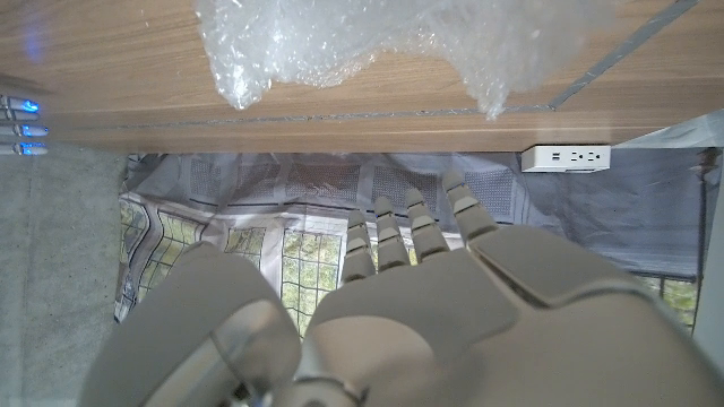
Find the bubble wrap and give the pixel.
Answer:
[373,41]

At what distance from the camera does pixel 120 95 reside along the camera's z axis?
39.9cm

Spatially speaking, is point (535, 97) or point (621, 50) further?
point (535, 97)

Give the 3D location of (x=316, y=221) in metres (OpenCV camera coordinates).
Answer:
(-0.106, 0.026, 0.663)

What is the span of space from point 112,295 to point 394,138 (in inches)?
42.48

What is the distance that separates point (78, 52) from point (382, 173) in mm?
542

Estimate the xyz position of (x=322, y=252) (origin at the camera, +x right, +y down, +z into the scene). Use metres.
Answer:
(-0.086, 0.101, 0.651)

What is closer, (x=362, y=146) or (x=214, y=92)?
(x=214, y=92)

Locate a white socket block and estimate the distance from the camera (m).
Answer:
[566,157], 0.519 m

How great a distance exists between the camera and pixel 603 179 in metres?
0.555

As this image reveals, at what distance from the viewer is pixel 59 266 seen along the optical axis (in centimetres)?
76.3

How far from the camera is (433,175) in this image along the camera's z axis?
0.649 m

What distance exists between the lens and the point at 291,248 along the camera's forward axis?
67.1cm

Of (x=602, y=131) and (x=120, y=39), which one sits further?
(x=602, y=131)

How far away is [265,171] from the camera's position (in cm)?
74.7

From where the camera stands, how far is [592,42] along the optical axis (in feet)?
0.748

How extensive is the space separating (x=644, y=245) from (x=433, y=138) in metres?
0.480

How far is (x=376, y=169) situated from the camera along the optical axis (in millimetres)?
666

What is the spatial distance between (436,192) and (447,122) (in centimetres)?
23.3
